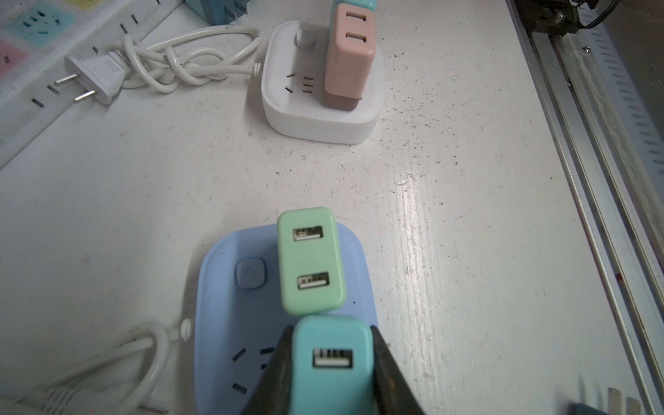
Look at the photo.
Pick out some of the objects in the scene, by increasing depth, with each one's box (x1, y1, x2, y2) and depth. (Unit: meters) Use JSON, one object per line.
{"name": "green usb charger", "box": [277, 207, 347, 315], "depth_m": 0.092}
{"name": "blue power strip", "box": [194, 224, 377, 415], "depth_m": 0.124}
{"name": "white power plug", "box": [0, 318, 194, 415], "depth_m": 0.124}
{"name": "pink usb charger", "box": [323, 3, 376, 111], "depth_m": 0.135}
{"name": "white power plug", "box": [55, 52, 130, 105], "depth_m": 0.175}
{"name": "white square power strip", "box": [261, 21, 385, 144], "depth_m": 0.181}

